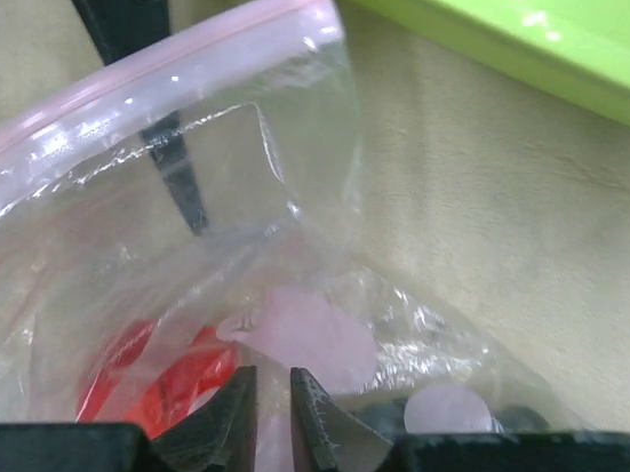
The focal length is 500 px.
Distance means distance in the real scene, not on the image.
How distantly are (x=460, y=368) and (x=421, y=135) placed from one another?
0.303 feet

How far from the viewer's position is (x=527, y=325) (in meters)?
0.199

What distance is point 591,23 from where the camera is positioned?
0.194m

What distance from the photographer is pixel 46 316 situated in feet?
0.655

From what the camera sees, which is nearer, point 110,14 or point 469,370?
point 110,14

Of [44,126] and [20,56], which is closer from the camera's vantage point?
[44,126]

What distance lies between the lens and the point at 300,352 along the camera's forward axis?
193 mm

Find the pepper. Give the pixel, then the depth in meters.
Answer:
(164, 377), 0.187 meters

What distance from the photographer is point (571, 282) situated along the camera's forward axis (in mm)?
198

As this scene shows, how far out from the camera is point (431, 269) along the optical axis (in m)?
0.199

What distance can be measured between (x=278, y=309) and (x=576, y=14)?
0.522ft

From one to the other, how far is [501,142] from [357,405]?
4.59 inches

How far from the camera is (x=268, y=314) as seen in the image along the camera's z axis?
19.6cm

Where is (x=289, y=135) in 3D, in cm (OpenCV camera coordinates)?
(-1.0, -4.0, 19.8)

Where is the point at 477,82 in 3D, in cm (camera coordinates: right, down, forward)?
(6.2, -5.9, 19.7)

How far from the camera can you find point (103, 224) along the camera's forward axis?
20.0cm

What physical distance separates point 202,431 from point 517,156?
0.531 ft
